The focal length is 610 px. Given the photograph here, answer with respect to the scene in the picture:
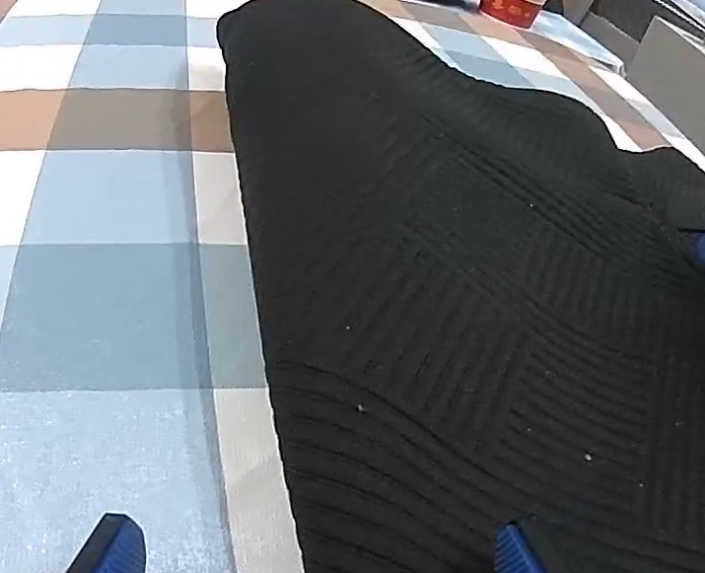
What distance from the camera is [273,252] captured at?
19.8cm

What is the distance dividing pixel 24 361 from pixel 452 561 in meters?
0.137

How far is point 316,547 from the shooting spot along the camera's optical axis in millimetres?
133

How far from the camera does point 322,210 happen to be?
0.214 metres

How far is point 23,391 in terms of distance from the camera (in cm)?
16.0

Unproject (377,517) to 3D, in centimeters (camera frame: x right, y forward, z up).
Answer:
(0.6, 14.0, -5.5)

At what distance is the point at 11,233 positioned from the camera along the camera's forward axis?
209mm

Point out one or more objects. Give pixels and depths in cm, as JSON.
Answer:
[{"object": "black knit garment", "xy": [514, 358], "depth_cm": 19.5}]

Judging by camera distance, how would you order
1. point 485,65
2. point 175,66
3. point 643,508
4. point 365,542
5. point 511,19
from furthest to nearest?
point 511,19 → point 485,65 → point 175,66 → point 643,508 → point 365,542

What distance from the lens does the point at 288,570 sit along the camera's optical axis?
5.50 inches

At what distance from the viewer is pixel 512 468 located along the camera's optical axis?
163 millimetres

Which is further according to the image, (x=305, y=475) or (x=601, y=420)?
(x=601, y=420)

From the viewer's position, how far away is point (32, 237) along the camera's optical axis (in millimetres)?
209

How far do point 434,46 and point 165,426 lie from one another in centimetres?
45.1

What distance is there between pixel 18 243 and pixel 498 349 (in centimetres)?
17.7

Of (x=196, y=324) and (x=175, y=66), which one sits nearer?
(x=196, y=324)

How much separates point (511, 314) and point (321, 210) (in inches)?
2.97

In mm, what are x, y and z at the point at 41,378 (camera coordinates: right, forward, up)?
(-93, 165, -25)
